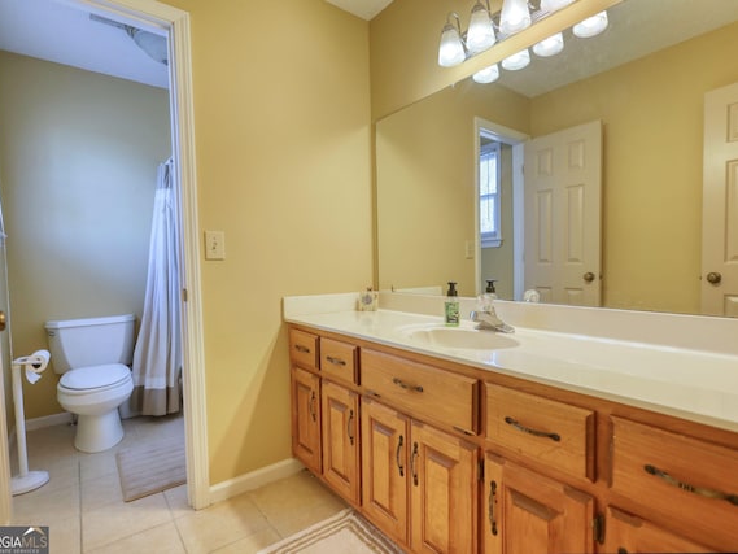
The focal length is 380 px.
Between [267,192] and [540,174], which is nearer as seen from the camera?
[540,174]

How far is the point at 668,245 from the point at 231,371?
68.1 inches

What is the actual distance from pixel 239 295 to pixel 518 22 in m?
1.57

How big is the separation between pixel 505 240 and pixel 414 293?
1.83 ft

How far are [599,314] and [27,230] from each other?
318 cm

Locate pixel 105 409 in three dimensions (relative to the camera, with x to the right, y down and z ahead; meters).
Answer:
(-1.47, 0.74, 2.16)

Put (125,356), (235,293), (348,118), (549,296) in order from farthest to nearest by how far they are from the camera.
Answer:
1. (125,356)
2. (348,118)
3. (235,293)
4. (549,296)

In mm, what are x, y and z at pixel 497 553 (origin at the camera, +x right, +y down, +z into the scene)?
(324, 695, 942)

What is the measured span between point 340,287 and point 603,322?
1.24 meters

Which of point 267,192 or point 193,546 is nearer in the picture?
point 193,546

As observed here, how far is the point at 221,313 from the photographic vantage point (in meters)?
1.70

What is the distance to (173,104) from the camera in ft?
5.28

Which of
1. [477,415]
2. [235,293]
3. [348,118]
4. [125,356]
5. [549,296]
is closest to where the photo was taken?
[477,415]

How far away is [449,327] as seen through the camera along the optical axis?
1.51 meters

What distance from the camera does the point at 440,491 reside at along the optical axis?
3.58 ft

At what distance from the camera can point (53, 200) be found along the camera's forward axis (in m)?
2.53

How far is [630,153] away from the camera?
3.89 feet

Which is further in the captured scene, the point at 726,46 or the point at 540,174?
the point at 540,174

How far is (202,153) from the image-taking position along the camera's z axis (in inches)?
64.6

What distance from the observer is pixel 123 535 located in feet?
4.95

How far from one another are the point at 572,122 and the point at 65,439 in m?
3.17

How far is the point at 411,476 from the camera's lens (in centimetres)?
119

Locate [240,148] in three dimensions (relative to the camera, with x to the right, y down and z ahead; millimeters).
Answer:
(-579, -581, 1734)
